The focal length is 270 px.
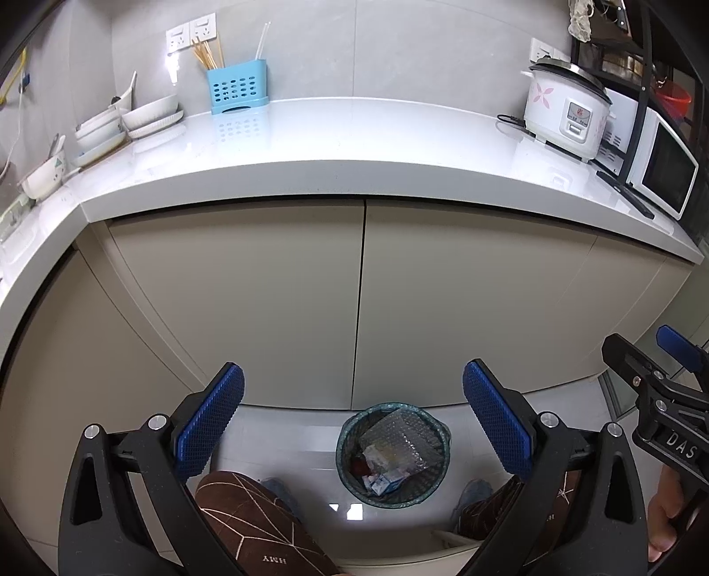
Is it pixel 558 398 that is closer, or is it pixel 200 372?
pixel 200 372

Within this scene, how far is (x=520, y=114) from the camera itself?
58.6 centimetres

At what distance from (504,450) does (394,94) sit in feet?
2.594

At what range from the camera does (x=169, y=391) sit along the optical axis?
1.665 feet

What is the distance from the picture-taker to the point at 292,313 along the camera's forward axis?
429 mm

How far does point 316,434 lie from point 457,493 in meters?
0.526

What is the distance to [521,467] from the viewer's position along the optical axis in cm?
5.7

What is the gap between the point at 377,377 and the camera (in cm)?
60.2

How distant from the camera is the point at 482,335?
1.593 feet

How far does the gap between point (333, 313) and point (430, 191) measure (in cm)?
24.7

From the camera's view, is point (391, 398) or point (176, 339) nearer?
point (176, 339)

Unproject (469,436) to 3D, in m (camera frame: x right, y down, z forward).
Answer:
(0.412, 0.512, 0.799)

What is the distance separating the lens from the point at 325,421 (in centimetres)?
84.8

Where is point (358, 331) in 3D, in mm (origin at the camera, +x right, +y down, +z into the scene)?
(11, 69, 465)

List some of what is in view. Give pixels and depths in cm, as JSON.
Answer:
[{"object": "bin", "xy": [392, 454], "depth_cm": 68.8}]

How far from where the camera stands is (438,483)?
50.4cm

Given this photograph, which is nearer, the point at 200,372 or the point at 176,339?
the point at 176,339

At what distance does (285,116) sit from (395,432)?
0.757 metres
